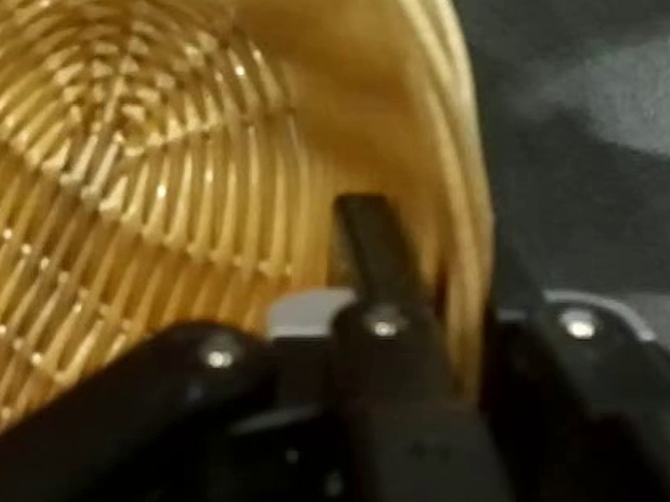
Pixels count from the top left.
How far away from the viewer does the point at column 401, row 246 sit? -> 0.151 m
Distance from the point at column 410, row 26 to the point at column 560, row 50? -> 0.121 m
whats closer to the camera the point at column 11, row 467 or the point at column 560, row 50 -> the point at column 11, row 467
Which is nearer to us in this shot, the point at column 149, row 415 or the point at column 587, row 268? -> the point at column 149, row 415
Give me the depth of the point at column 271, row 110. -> 0.214 m
